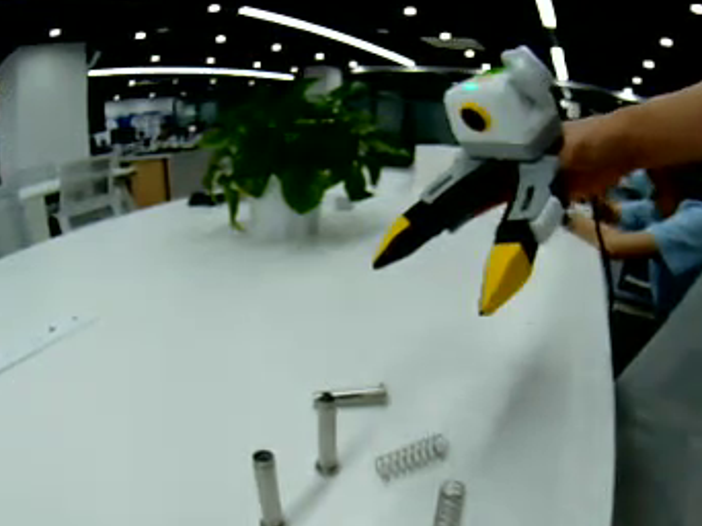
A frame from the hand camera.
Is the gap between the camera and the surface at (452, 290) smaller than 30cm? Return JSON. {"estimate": false}
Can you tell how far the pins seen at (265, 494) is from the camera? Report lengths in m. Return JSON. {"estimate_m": 0.199}
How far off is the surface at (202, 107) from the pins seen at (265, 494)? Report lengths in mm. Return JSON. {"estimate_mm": 6948}
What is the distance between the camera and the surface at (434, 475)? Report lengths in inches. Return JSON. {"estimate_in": 10.3}
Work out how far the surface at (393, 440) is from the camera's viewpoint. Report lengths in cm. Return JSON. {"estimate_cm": 29.7}
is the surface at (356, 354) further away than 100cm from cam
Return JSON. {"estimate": false}
